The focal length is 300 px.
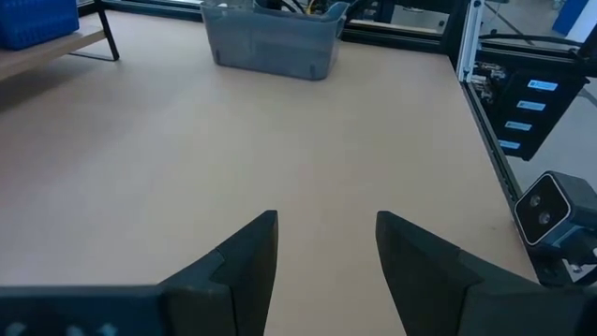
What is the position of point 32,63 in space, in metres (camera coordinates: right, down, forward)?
(-0.320, -0.126, 0.364)

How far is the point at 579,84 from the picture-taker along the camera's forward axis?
0.57 metres

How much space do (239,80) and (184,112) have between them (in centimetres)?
12.3

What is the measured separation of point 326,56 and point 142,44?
1.136 feet

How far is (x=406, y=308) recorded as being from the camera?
0.271ft

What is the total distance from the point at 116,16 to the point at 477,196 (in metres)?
0.78

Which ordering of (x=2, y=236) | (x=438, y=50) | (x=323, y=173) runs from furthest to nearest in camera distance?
(x=438, y=50), (x=323, y=173), (x=2, y=236)

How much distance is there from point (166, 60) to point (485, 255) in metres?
0.53

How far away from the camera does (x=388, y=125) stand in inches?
15.97

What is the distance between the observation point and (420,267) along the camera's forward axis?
7.4cm

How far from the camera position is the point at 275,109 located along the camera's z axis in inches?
16.34

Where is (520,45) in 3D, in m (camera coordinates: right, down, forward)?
(0.442, -0.244, 0.596)

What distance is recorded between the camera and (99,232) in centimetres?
23.5

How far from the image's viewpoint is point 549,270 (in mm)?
220

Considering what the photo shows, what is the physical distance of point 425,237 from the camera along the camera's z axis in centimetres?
8.2

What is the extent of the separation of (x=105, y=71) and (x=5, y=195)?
266mm

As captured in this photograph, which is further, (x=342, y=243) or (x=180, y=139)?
(x=180, y=139)

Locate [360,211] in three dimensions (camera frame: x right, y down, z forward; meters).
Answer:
(0.057, 0.040, 0.282)

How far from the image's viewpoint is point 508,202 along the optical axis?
282mm

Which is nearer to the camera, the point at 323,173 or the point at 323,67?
the point at 323,173

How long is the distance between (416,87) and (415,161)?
0.684 ft

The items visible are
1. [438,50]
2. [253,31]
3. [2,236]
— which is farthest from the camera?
[438,50]

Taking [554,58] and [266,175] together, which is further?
[554,58]
